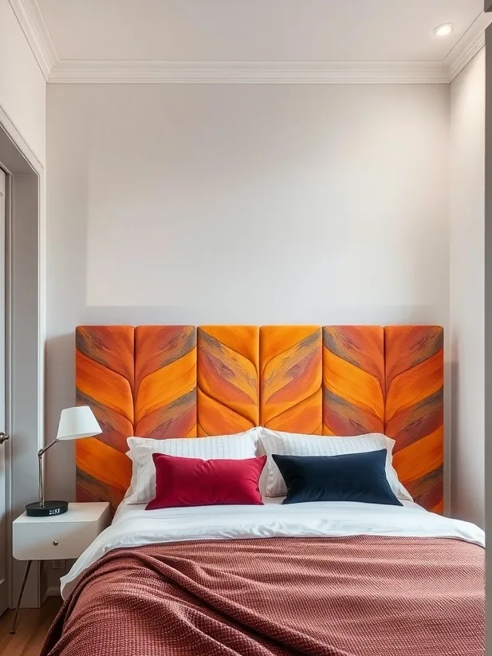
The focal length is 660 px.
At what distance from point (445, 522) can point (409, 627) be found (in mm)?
1186

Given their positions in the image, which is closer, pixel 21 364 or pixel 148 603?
pixel 148 603

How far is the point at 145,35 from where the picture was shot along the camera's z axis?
11.6ft

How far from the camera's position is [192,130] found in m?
3.91

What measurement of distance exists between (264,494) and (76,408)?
1.08m

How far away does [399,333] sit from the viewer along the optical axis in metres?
3.84

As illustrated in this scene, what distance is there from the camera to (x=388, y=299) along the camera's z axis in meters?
3.95

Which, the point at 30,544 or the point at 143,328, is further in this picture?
the point at 143,328

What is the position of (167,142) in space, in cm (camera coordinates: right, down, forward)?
(-46, -109, 389)

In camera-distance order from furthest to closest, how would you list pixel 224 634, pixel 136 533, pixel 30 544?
pixel 30 544, pixel 136 533, pixel 224 634

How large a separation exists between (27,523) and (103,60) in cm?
258

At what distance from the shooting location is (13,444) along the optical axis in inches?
140

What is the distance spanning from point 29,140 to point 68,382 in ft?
4.39

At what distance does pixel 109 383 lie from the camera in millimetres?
3675

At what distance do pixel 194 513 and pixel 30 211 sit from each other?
1877mm

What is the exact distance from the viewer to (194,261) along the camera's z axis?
3867mm

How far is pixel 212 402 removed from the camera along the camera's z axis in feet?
12.3

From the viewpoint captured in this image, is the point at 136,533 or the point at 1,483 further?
the point at 1,483

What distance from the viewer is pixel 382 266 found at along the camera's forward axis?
395 centimetres

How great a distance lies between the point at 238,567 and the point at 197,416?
155cm

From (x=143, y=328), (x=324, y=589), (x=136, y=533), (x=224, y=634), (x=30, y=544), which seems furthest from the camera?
(x=143, y=328)

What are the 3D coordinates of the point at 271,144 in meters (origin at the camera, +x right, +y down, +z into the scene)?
(0.15, -1.08, 3.94)

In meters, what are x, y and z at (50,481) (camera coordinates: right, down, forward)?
(-1.13, 0.89, 3.73)
